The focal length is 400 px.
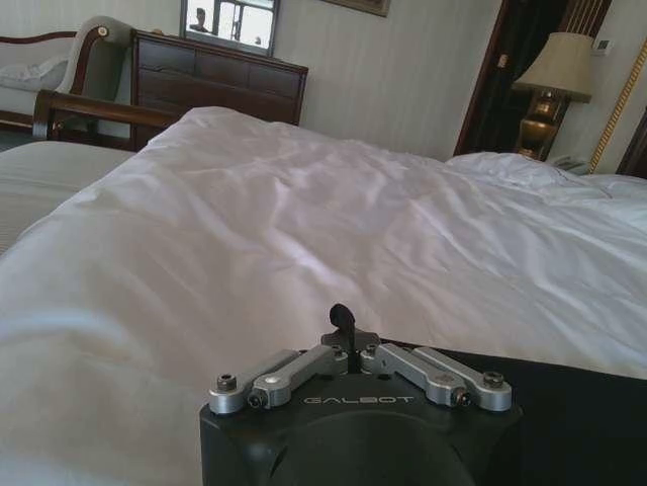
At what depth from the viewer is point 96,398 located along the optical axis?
0.166 meters

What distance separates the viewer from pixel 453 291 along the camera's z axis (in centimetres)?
39.9

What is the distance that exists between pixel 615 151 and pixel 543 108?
0.475m

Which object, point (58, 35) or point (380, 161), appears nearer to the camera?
point (380, 161)

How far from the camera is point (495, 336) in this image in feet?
1.105

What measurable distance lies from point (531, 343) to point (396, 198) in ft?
1.376

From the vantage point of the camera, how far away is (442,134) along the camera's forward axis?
12.079 ft

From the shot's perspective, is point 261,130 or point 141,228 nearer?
point 141,228

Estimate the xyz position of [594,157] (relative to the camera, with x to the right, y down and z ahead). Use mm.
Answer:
(1544, -522, 2274)

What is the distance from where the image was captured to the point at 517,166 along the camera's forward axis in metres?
1.543

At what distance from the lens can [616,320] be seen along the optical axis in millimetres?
437

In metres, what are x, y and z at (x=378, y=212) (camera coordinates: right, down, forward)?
(0.083, -0.057, 0.631)

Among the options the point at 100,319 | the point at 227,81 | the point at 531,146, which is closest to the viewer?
the point at 100,319

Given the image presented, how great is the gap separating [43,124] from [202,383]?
1.502 m

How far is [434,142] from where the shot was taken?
3700 mm

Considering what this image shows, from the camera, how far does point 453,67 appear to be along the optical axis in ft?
11.348

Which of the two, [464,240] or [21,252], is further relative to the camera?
[464,240]

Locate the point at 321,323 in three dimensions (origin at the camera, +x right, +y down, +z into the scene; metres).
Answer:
(-0.003, 0.058, 0.311)

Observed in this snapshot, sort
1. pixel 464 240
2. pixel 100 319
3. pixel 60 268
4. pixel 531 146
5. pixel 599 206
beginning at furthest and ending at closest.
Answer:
pixel 531 146, pixel 599 206, pixel 464 240, pixel 60 268, pixel 100 319

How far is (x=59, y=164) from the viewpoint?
3.592 feet

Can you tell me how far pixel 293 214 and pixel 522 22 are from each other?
3.636 m

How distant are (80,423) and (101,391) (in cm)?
1.9

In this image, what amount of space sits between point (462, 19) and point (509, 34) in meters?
0.401
